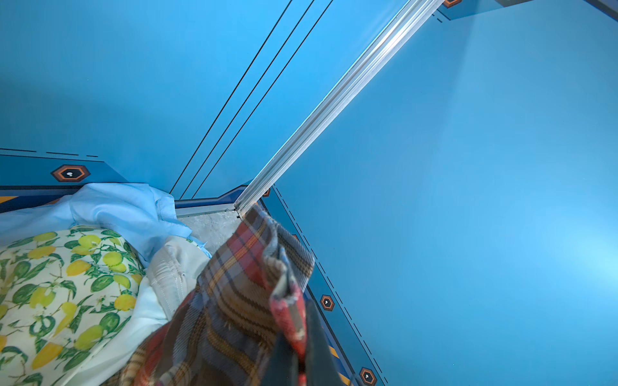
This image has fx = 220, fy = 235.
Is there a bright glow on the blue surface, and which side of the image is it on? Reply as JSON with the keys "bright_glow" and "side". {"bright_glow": true, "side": "right"}
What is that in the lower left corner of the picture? Fabric with a lemon print
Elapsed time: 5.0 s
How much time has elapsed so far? The elapsed time is 5.0 s.
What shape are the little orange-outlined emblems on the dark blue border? Elongated hexagons
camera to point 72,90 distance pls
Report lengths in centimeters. 29 cm
